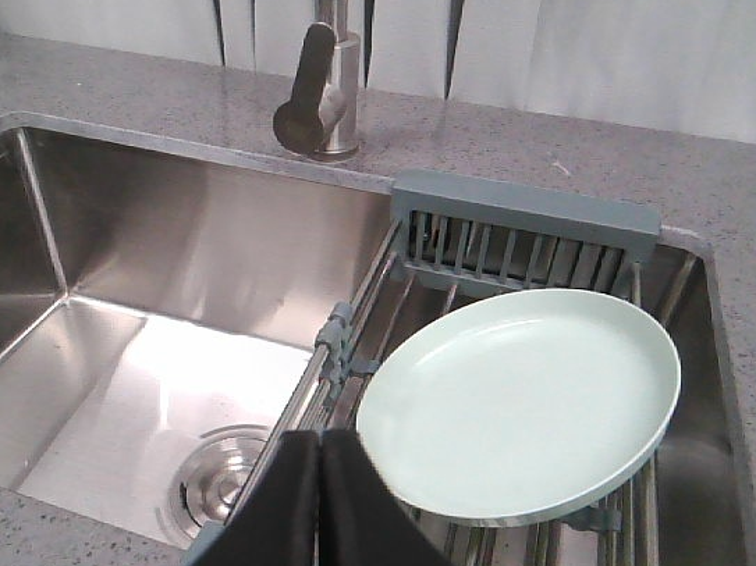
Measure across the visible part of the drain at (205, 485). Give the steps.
Real size: about 10.4 cm
Edge pixels: (182, 530), (238, 426)
Apparent size = sqrt((238 - 182)^2 + (530 - 426)^2) = 118 px
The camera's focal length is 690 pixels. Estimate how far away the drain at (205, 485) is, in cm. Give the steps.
Distance from the camera = focal length * real size / apparent size = 690 * 10.4 / 118 = 60.8 cm
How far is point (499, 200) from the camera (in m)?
0.51
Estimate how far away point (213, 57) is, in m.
0.73
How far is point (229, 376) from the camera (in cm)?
66.1
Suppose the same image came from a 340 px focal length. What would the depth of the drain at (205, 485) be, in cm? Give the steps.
Distance from the camera = focal length * real size / apparent size = 340 * 10.4 / 118 = 30.0 cm
